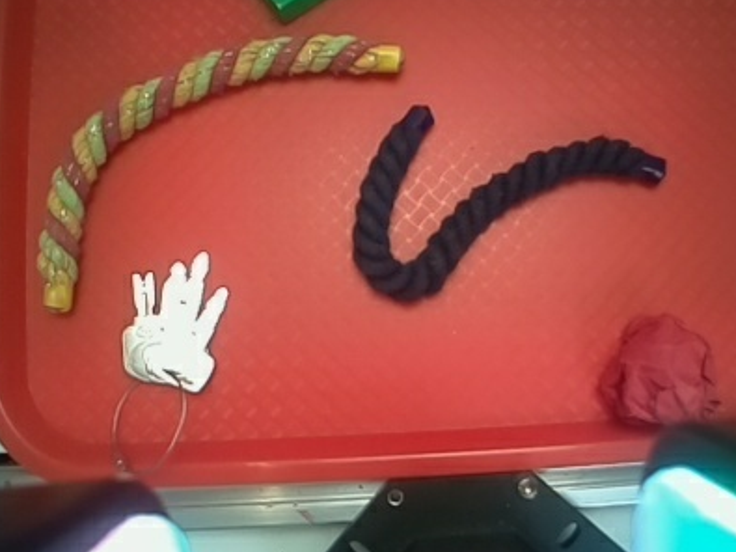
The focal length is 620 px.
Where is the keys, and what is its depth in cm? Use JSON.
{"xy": [177, 325], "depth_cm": 29.8}
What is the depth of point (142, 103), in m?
0.300
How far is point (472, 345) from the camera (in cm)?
30.2
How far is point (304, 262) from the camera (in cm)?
30.3
